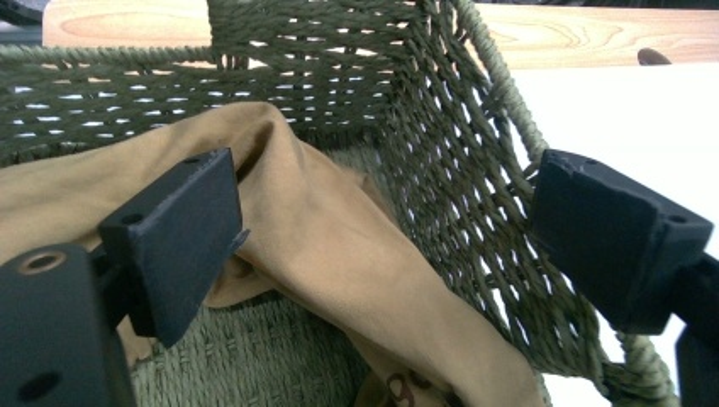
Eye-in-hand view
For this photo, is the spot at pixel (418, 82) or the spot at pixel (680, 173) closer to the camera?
The spot at pixel (418, 82) is in front.

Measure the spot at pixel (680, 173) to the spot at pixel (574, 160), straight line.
Somewhere around 0.305 meters.

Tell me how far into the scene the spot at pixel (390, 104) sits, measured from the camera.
That's 0.202 meters.

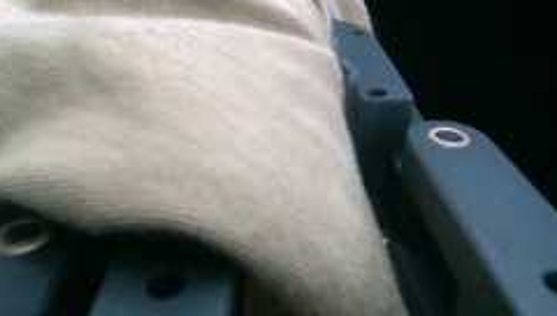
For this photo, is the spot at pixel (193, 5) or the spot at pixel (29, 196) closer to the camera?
The spot at pixel (29, 196) is in front.

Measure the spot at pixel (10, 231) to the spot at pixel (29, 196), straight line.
Somewhere around 0.006 meters.

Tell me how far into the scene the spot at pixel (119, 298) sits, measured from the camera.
That's 0.057 meters.

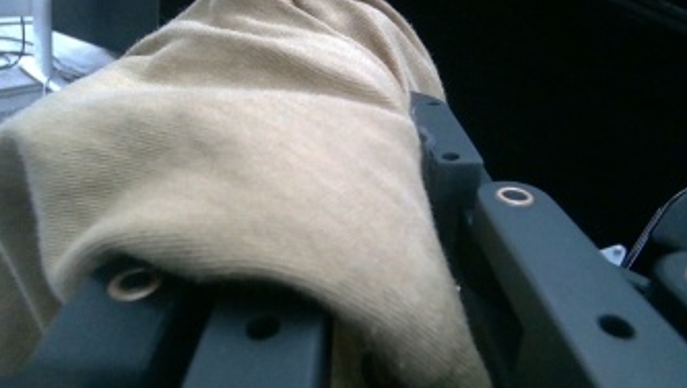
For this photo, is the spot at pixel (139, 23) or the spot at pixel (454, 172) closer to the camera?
The spot at pixel (454, 172) is in front.

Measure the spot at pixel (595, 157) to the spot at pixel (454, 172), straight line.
Somewhere around 1.273 meters.

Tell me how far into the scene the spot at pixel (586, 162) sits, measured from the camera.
That's 1.190 meters.

